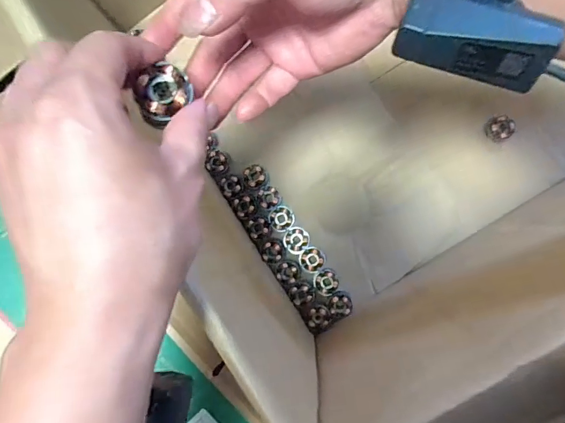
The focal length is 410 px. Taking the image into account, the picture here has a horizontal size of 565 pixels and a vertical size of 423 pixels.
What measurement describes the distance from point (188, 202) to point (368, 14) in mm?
145

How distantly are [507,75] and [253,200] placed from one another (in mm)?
332

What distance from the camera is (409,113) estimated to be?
1.620 feet

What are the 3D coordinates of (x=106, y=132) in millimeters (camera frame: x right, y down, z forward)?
(-64, -29, 151)

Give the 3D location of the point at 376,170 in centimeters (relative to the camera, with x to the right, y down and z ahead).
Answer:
(11.5, -5.1, 50.6)

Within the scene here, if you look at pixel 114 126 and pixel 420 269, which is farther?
pixel 420 269

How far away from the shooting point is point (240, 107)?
0.839ft

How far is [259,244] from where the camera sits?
49.0cm

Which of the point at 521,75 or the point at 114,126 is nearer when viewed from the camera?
the point at 114,126

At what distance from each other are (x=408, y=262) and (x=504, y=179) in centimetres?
15.4

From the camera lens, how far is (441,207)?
0.500 m

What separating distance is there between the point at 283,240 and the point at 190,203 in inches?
12.41

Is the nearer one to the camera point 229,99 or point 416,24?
point 416,24

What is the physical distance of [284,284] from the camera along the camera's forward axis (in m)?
0.485

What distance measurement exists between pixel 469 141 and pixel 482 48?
341 mm

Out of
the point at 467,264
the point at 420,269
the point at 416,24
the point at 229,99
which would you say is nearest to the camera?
the point at 416,24

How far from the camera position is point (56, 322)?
5.76 inches

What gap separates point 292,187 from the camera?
1.680 ft

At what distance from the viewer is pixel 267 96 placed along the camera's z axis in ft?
0.867

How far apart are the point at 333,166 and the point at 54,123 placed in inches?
15.53

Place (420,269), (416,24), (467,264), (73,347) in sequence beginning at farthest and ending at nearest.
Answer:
1. (420,269)
2. (467,264)
3. (416,24)
4. (73,347)

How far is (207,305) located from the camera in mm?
224

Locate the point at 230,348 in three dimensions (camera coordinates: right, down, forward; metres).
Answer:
(-0.028, 0.074, 0.223)
